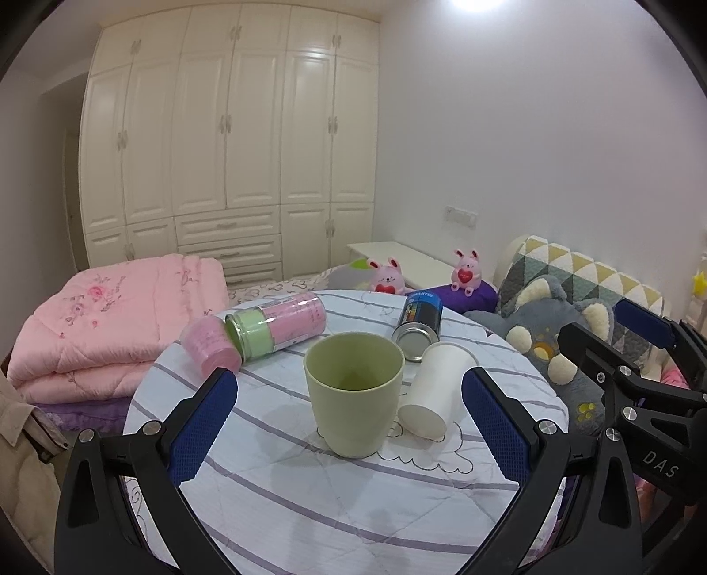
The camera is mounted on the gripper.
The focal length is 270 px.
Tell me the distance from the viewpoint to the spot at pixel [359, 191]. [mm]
2115 millimetres
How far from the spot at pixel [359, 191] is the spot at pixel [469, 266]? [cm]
143.9 centimetres
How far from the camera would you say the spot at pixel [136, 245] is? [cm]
149.6 centimetres
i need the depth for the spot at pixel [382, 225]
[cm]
214.1 centimetres
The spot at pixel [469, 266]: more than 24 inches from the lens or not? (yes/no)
Yes
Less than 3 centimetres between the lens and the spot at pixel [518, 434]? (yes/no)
No
